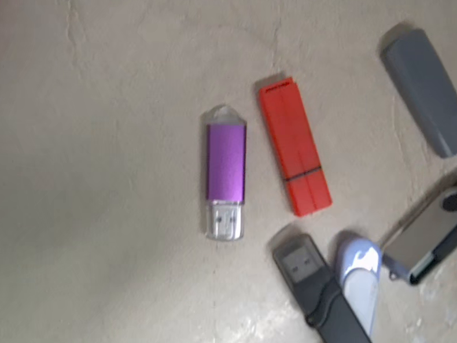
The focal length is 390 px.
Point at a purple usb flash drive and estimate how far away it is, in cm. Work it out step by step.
Position in the image: (226, 128)
Edges: (225, 240), (226, 106)
Size in the image = sqrt((226 - 225)**2 + (240 - 106)**2) = 134 px
Physical size ~ 5.5 cm
Depth = focal length * physical size / size in the image = 390 * 5.5 / 134 = 16.0 cm
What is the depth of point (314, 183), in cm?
17.1
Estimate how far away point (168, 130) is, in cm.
16.8
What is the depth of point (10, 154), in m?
0.163
